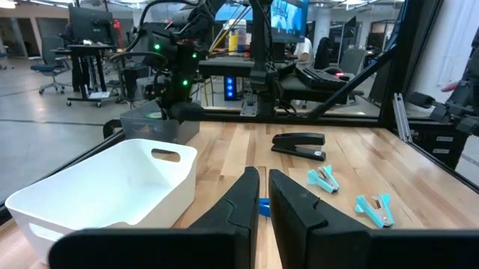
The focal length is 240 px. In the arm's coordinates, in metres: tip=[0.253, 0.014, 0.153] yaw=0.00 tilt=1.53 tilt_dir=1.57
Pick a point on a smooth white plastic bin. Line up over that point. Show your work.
Smooth white plastic bin: pixel (125, 190)
Going straight down, the gripper lands: below the image
Offset right in the image ~ -0.195 m
Offset up in the image ~ 0.230 m
Image right, in the arm's axes = (cos(yaw), sin(yaw)) = (cos(0.00), sin(0.00)) = (1.000, 0.000)
Image up, in the arm's axes = (-sin(yaw), cos(yaw)) = (0.000, 1.000)
Move = offset right * image right + offset up * image up = -0.195 * (1.000, 0.000) + 0.230 * (0.000, 1.000) = (-0.195, 0.230) m
Goal = tip + move = (0.253, 0.014) + (-0.195, 0.230) = (0.058, 0.244) m
Length of the move = sqrt((-0.195)**2 + 0.230**2) = 0.302 m
Lined up before the move (within 0.02 m)? 0.302 >= 0.02, so no
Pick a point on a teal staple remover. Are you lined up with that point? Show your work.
Teal staple remover: pixel (379, 215)
Going straight down, the gripper lands: below the image
Offset right in the image ~ 0.200 m
Offset up in the image ~ 0.197 m
Image right, in the arm's axes = (cos(yaw), sin(yaw)) = (cos(0.00), sin(0.00)) = (1.000, 0.000)
Image up, in the arm's axes = (-sin(yaw), cos(yaw)) = (0.000, 1.000)
Move = offset right * image right + offset up * image up = 0.200 * (1.000, 0.000) + 0.197 * (0.000, 1.000) = (0.200, 0.197) m
Goal = tip + move = (0.253, 0.014) + (0.200, 0.197) = (0.453, 0.211) m
Length of the move = sqrt(0.200**2 + 0.197**2) = 0.281 m
Lined up (within 0.02 m)? 0.281 >= 0.02, so no
